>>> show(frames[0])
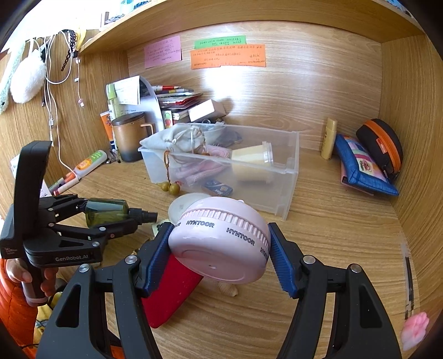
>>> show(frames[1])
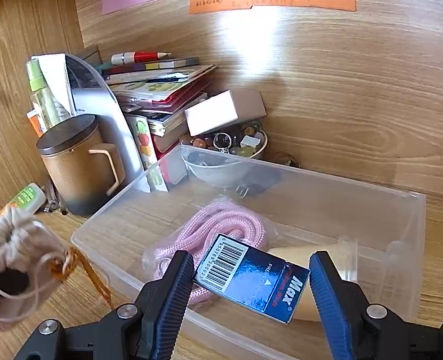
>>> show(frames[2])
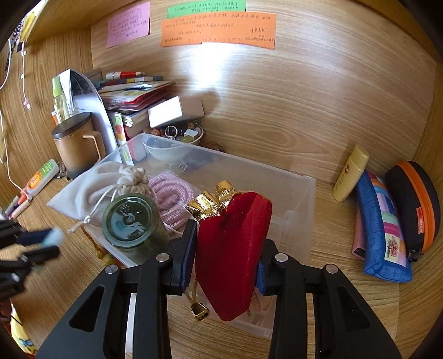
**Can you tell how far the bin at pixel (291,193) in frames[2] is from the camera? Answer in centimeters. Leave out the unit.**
19.5

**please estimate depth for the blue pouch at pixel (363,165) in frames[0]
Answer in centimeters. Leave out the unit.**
22.1

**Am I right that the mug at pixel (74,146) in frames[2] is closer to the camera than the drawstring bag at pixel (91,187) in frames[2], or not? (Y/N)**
N.

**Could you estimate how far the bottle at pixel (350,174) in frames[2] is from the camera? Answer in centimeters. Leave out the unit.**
21.4

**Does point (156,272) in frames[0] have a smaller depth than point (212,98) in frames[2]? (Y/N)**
Y.

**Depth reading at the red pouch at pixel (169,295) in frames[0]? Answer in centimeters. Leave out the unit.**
12.0

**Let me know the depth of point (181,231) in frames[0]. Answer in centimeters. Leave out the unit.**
8.6

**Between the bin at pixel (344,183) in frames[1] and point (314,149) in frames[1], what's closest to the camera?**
bin at pixel (344,183) in frames[1]

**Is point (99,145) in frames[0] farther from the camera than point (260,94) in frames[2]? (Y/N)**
Y.

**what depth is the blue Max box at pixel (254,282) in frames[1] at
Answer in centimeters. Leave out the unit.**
11.4

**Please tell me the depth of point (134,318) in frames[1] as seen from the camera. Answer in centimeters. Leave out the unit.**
7.5

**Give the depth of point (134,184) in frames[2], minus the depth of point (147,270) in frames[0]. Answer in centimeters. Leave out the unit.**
7.6

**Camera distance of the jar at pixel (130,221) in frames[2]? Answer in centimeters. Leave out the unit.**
9.5

